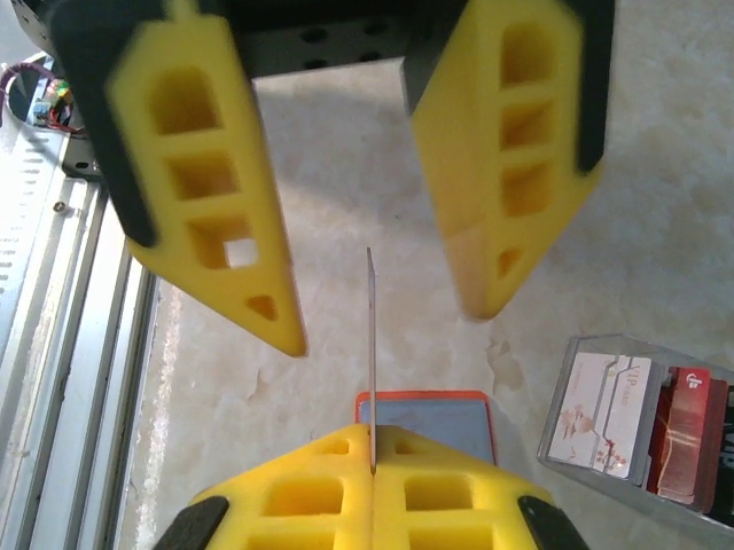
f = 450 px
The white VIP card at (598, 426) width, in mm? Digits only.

52

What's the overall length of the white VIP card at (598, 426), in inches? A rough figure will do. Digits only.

3

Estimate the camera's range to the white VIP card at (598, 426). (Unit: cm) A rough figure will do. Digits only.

31

